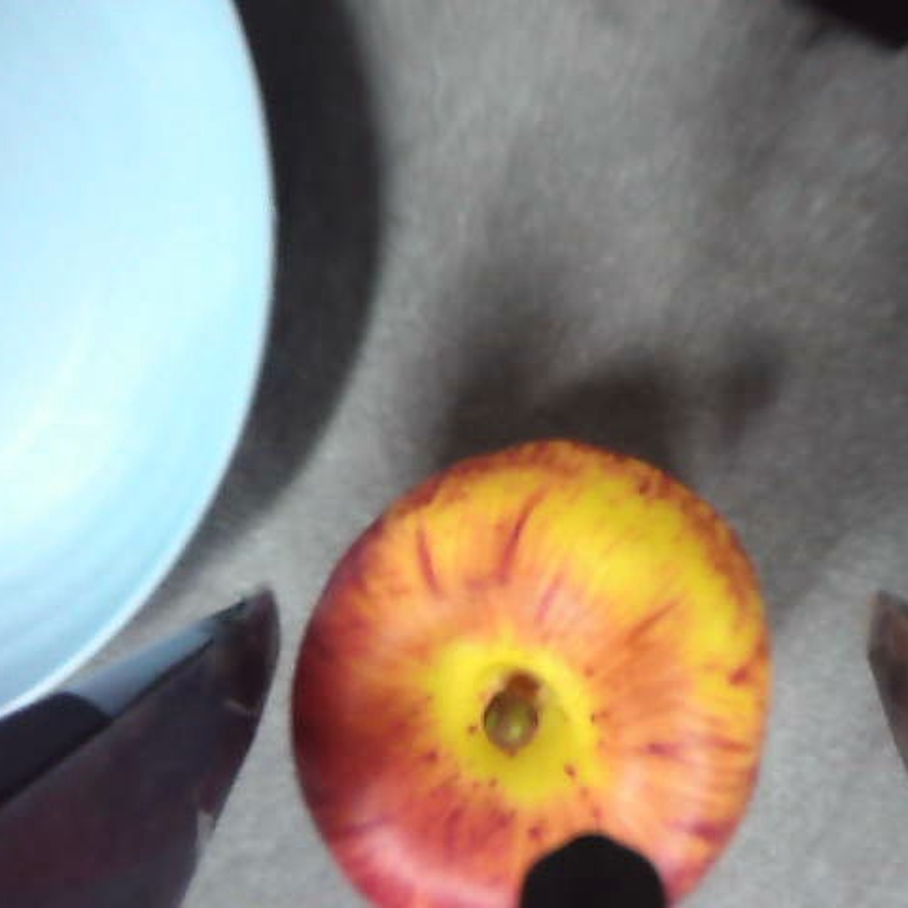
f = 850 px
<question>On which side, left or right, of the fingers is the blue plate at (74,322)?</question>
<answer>left</answer>
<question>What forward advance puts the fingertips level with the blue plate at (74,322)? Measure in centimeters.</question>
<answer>about 4.1cm</answer>
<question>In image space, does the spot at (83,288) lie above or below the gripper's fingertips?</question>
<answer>above</answer>
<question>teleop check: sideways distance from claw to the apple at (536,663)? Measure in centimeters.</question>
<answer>left 0.5cm</answer>
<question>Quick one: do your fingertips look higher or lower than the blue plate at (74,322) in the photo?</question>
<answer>lower</answer>
